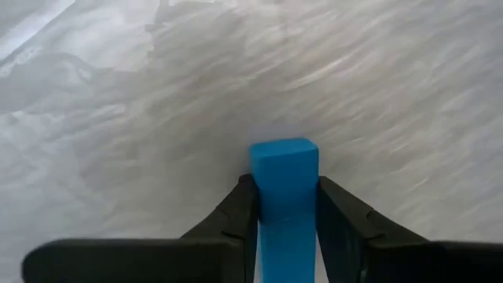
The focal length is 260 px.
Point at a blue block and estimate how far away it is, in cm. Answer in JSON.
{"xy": [284, 159], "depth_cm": 8.2}
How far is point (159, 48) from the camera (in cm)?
7.7
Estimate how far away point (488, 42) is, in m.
0.098
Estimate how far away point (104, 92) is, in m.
0.079
